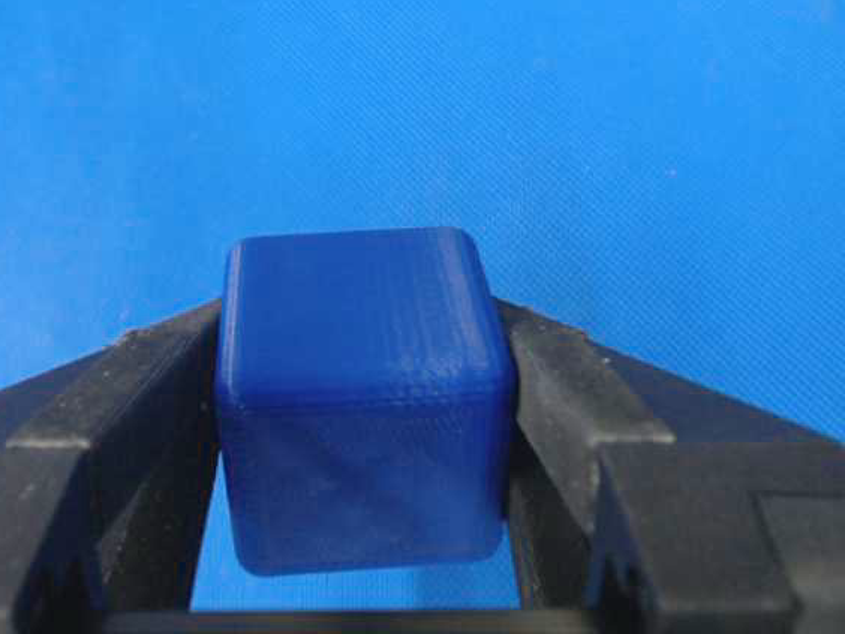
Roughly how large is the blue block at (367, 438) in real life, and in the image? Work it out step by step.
Real size ≈ 4.3 cm
Edge pixels: (356, 233), (374, 566)
Apparent size = √((374 - 356)² + (566 - 233)²) = 333 px
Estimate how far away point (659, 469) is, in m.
0.088
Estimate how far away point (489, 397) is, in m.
0.111
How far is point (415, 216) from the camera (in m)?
0.217
